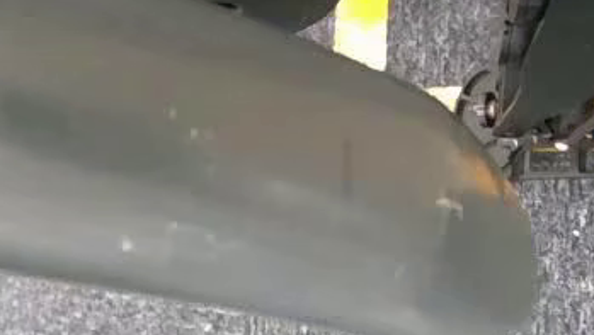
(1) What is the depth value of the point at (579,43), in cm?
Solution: The camera is 33.7cm from the point at (579,43).
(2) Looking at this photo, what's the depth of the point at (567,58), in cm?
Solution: I'd say 36.0cm.
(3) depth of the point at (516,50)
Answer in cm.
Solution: Roughly 38.2cm.
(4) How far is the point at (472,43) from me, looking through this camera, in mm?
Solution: The point at (472,43) sits about 675mm away.
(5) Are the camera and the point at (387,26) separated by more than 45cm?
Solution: yep
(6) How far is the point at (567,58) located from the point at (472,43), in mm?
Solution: 321mm or so.
